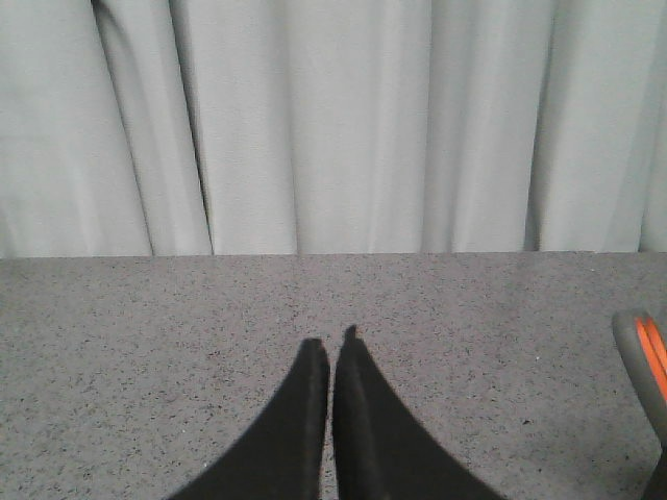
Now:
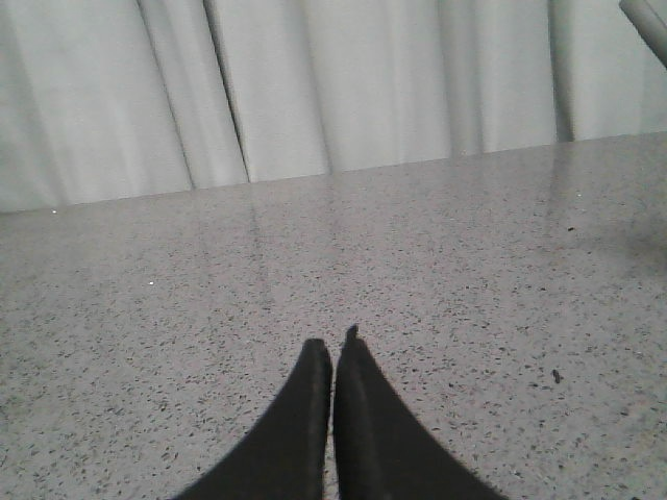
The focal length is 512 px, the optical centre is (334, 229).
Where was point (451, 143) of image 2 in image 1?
[422, 237]
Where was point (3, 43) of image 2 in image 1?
out of view
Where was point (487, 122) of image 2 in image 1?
[459, 222]
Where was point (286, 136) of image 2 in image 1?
[256, 215]
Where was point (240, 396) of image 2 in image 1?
out of view
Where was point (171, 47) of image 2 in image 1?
[142, 114]
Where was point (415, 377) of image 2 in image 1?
out of view
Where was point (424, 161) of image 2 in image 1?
[393, 254]
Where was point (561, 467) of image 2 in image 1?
out of view
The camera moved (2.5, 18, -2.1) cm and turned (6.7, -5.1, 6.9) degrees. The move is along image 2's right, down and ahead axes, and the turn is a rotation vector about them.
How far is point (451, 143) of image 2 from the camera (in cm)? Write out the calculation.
Same point in image 1: (422, 237)
Lens distortion: small
Corrected for the turn = (422, 237) rotated by (-6.7, 5.1, -6.9) degrees = (475, 284)
Parallax in y = 284 - 143 = 141 px
Pixels from centre = 284 - 229 = 55 px
Depth = (focal length * move down - pixels from centre * move ahead) / parallax = (512 * 18 - 55 * (-2.1)) / 141 = (9216 - (-115.5)) / 141 = 9331.5 / 141 = 66.2 cm
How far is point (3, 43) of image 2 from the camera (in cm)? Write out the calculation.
Same point in image 1: out of view, so can't triangulate
Depth ≈ 60.4 cm
